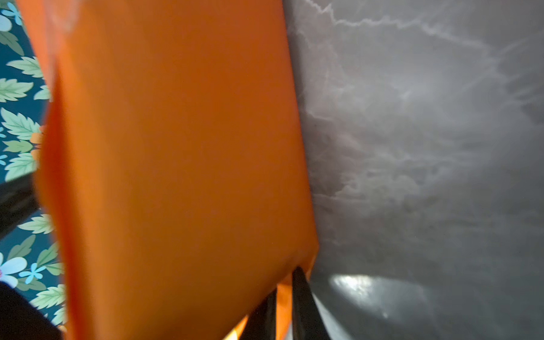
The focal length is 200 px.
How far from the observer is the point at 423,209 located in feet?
0.21

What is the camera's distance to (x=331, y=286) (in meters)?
0.09

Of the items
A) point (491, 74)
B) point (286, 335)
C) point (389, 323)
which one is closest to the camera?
point (491, 74)

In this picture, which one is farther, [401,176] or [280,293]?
[280,293]

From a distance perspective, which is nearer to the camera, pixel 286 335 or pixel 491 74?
pixel 491 74

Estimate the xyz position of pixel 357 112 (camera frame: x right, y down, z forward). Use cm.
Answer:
(3.3, -2.1, 7.6)

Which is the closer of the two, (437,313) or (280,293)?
(437,313)

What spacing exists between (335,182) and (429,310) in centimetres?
4.9

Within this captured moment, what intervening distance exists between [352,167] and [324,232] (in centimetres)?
3.0

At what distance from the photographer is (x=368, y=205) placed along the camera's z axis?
2.99 inches

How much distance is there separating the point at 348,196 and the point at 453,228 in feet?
0.11

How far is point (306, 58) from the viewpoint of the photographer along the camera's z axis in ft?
0.30

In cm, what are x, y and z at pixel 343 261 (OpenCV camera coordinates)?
(3.0, 3.5, 8.5)

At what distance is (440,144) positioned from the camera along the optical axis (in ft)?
0.20

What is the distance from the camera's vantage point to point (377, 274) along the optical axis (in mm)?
75

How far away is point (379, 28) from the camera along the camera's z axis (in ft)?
0.23

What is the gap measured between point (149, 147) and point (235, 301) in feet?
0.16

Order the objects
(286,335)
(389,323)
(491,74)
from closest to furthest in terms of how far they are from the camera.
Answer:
(491,74), (389,323), (286,335)

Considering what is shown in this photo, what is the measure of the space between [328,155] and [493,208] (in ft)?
0.17

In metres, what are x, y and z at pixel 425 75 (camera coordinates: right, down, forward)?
(0.048, -0.028, 0.061)

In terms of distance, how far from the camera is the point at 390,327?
7.4 cm

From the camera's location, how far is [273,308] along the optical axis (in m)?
0.08
